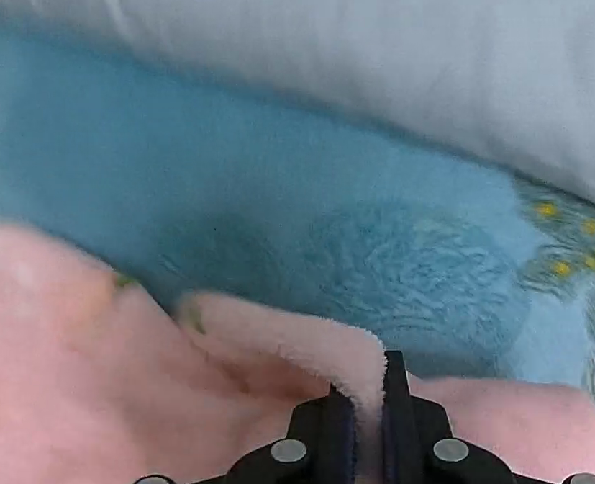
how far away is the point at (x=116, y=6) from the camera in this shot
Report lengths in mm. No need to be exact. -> 220
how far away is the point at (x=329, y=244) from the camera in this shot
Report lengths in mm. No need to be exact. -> 213
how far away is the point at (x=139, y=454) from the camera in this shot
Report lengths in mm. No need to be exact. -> 165
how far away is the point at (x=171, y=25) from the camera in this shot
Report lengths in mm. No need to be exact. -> 221
